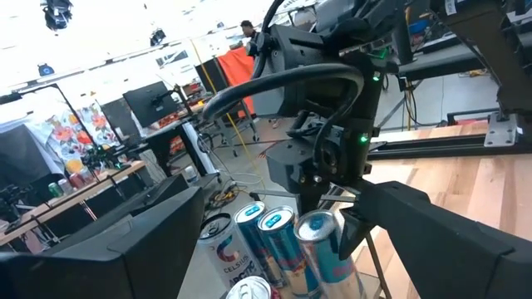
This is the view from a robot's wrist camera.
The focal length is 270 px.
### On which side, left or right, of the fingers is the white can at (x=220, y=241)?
left

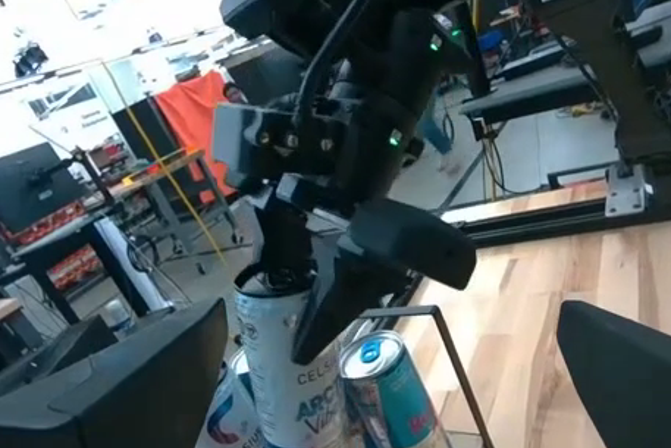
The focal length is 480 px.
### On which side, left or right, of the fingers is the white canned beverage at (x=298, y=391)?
left

